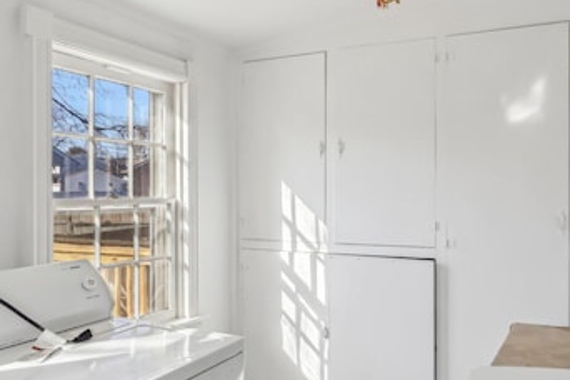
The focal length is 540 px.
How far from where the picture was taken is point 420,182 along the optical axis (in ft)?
8.89

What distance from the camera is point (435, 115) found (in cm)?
269

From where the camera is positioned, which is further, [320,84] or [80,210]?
[320,84]

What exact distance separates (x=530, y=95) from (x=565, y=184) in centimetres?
45

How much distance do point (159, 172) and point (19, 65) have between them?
0.93 meters

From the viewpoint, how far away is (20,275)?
186 centimetres

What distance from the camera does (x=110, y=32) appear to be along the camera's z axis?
8.08 ft

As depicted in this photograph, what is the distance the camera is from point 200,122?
9.97 feet

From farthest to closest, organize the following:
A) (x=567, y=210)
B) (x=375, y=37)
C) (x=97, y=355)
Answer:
(x=375, y=37) → (x=567, y=210) → (x=97, y=355)

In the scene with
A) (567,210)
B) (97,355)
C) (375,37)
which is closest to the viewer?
(97,355)

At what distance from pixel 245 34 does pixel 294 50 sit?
28 centimetres

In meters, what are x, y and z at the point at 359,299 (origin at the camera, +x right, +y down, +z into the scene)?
(0.40, 0.58, 2.85)

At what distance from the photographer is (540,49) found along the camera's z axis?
96.5 inches

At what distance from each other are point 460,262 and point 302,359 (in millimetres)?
1048

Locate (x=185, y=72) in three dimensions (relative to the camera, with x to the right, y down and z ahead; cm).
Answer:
(-51, -61, 289)

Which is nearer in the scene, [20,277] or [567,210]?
[20,277]

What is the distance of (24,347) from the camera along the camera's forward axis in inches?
65.6

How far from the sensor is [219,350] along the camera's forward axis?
1637mm

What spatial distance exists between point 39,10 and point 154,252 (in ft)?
4.12

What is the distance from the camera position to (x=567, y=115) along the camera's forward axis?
7.83ft

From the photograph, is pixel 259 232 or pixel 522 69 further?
pixel 259 232

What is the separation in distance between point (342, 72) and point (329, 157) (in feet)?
1.54

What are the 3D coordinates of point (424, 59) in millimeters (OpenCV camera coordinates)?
(720, -672, 2724)
